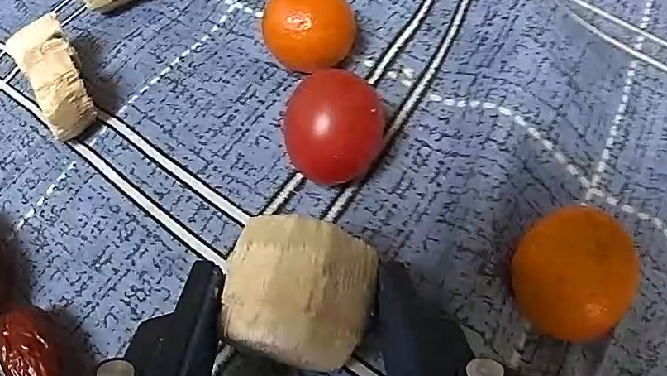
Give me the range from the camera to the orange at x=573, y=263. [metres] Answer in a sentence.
The camera sees the orange at x=573, y=263 at a depth of 0.102 metres.
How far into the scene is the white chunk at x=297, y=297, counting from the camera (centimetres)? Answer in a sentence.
The white chunk at x=297, y=297 is at a depth of 10.1 centimetres.
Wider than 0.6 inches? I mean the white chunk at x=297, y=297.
yes
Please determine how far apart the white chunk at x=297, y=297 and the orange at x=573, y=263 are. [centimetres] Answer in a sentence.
Measured point to point, the white chunk at x=297, y=297 and the orange at x=573, y=263 are 6.3 centimetres apart.
